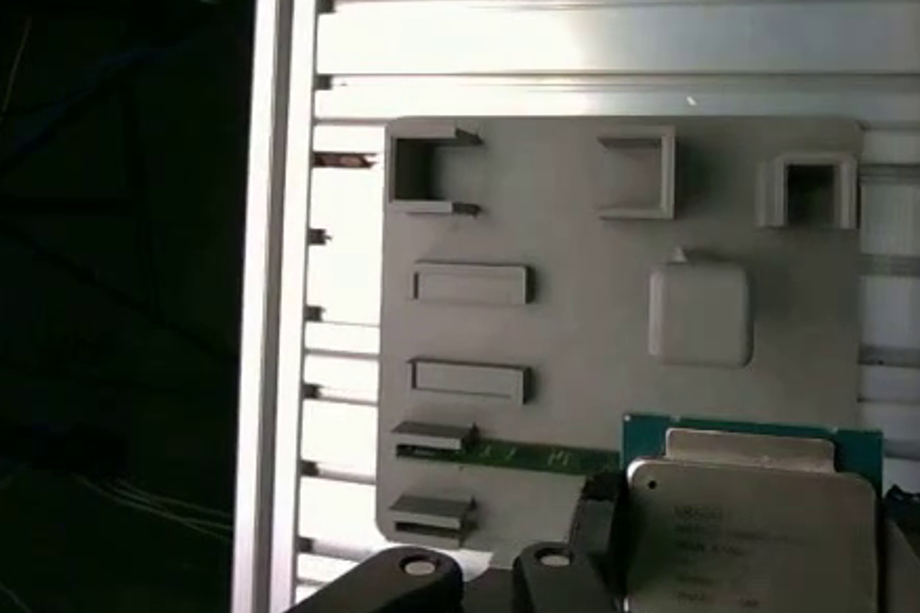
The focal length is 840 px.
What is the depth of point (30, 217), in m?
1.385
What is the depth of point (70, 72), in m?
1.373
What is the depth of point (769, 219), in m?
0.336
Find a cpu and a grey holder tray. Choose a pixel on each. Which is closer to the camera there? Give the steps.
Cpu: pixel (753, 576), depth ≈ 13.7 cm
Grey holder tray: pixel (511, 387), depth ≈ 37.7 cm
Comparison: 13.7 < 37.7
Answer: cpu
